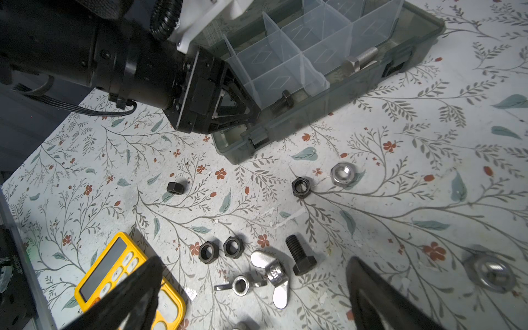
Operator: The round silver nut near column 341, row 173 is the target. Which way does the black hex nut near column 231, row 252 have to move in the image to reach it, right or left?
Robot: right
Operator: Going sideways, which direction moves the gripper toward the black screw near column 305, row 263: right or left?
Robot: right
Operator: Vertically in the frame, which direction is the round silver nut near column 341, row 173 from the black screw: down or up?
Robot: up
